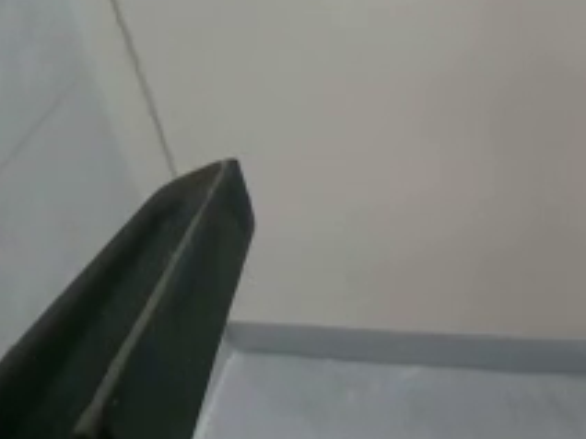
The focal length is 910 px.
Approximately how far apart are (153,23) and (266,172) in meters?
0.142

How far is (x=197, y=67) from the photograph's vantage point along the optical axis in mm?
684

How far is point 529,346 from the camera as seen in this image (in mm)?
794

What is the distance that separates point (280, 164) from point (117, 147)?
0.435 feet

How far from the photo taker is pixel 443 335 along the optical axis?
80.6cm

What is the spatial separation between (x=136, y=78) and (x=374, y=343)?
1.149 feet

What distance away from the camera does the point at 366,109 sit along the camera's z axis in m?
0.664

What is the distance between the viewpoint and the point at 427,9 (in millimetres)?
596

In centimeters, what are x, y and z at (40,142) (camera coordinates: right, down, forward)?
(-16.8, -5.3, 66.9)

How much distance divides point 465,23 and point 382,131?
11.4cm

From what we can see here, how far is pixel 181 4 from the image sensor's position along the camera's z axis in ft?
2.139

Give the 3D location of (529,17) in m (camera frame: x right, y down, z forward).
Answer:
(0.156, -0.136, 0.578)

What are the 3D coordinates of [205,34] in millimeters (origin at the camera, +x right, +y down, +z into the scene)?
(-59, -131, 663)

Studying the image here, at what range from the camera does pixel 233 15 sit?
0.646 m

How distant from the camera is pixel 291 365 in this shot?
36.69 inches

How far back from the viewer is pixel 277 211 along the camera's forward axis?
0.758 m
